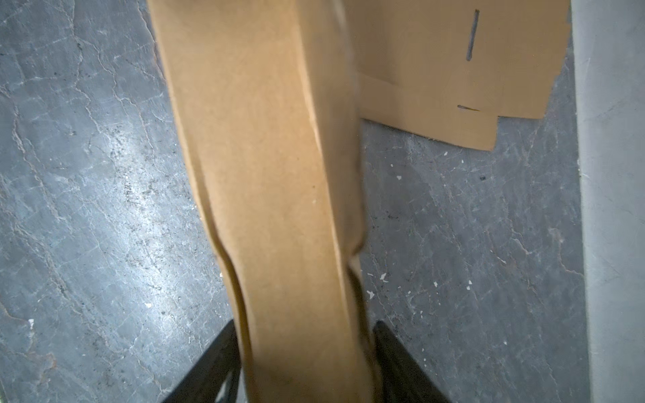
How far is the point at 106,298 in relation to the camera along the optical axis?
210 mm

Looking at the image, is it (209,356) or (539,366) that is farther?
(539,366)

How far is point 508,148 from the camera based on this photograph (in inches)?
11.75

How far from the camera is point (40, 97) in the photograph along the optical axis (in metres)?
0.190

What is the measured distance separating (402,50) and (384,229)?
7.55 inches

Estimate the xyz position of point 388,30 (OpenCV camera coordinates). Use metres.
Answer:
(0.090, -0.179, 0.251)

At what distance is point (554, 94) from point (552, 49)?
0.067 meters

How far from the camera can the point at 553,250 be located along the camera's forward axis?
32.9cm

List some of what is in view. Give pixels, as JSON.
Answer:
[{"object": "box", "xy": [272, 175]}]

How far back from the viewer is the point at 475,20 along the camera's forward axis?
10.77 inches

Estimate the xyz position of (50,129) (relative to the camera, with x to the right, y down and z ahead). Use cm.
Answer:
(-22.0, -5.9, 19.3)

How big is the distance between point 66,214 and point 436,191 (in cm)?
38.1

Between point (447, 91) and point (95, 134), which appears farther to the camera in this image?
point (447, 91)

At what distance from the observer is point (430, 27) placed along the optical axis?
26.2 cm

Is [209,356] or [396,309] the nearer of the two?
[209,356]

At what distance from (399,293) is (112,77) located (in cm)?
36.1

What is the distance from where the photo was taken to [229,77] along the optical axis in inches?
2.56

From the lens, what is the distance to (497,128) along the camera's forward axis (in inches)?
11.53
